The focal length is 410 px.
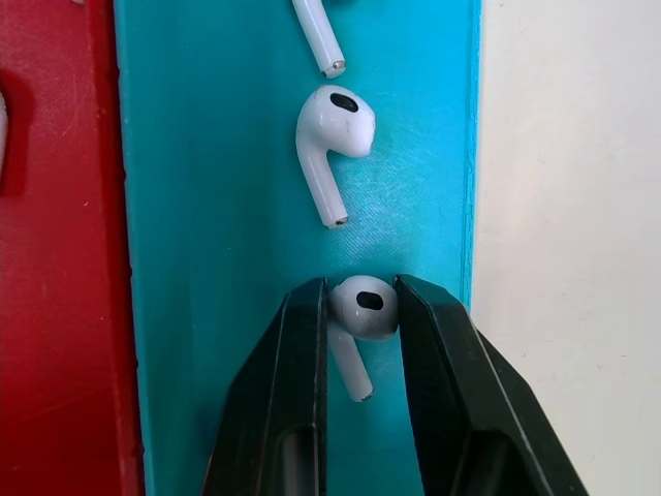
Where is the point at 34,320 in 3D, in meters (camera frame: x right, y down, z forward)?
(-0.061, 0.016, 0.085)

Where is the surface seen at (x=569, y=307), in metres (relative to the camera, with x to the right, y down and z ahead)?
(0.080, 0.020, 0.131)

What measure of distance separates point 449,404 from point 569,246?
0.092 metres

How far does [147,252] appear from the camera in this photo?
72 millimetres

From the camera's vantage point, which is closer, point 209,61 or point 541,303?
point 209,61

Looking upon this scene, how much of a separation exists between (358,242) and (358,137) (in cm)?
2.6

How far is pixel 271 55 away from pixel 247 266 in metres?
0.051

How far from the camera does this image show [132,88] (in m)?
0.067

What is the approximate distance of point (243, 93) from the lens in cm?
9.4

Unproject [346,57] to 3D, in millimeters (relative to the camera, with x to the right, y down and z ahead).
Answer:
(6, -48, 102)

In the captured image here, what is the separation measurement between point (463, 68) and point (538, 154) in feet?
0.125

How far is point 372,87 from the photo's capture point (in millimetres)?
104

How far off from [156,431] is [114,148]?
0.169ft

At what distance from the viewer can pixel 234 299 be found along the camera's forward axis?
10.2 cm

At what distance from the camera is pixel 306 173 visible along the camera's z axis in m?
0.095

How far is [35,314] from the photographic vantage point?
0.084 meters

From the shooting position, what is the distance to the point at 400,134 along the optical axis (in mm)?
106

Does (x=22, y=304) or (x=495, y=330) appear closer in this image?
(x=22, y=304)

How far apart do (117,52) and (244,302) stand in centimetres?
6.0

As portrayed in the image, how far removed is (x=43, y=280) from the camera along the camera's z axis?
0.273 feet
